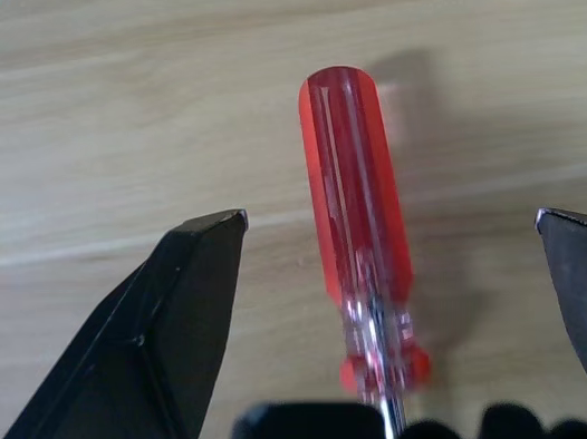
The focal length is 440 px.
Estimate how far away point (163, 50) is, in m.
0.149
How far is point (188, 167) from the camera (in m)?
0.137
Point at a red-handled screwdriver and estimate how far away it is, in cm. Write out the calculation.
Location: (354, 253)
Endpoints: (321, 261), (408, 247)
Apparent size = √((408 − 321)² + (261 − 247)²) = 88 px
Real size ≈ 2.4 cm
Depth = focal length × real size / apparent size = 440 × 2.4 / 88 = 12.0 cm
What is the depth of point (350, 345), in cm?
11.2
